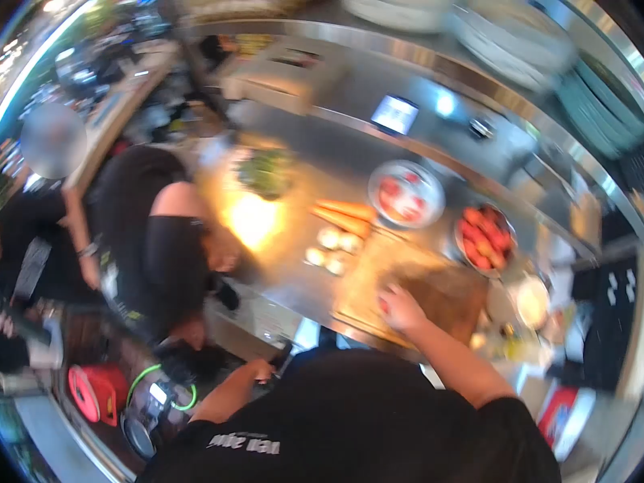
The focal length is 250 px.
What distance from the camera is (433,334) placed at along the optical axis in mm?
501

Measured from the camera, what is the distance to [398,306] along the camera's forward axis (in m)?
0.596

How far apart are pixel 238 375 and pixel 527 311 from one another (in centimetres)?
86.7

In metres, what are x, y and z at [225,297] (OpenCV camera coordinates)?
(-0.596, 0.344, 1.435)

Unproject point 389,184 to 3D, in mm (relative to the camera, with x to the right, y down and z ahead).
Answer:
(216, -183, 770)

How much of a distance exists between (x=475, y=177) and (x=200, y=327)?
0.896 meters

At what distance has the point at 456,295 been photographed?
0.666m

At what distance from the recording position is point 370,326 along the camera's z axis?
65.6 centimetres

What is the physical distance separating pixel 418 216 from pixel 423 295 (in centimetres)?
24.7

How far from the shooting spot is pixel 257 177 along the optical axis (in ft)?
2.481

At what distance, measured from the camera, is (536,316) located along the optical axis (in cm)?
50.5

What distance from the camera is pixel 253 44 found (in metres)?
0.638

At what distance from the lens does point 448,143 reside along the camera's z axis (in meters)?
0.670

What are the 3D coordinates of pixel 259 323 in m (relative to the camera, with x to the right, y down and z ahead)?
(-0.381, 0.500, 1.430)

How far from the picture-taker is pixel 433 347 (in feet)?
1.564

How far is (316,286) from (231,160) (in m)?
0.518
